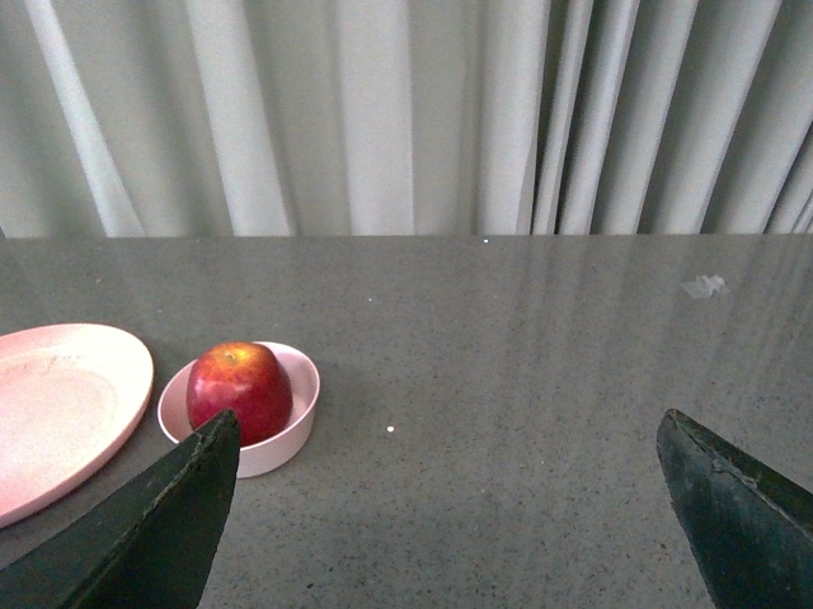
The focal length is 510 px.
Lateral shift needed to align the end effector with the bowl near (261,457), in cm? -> Just about 11.3 centimeters left.
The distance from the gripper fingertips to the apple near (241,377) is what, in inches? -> About 11.4 inches straight-line.
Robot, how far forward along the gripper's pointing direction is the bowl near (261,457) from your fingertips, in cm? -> Approx. 18.5 centimeters.
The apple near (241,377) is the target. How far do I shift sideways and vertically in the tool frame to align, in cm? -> Move the gripper 12.6 centimeters left and 15.2 centimeters down.
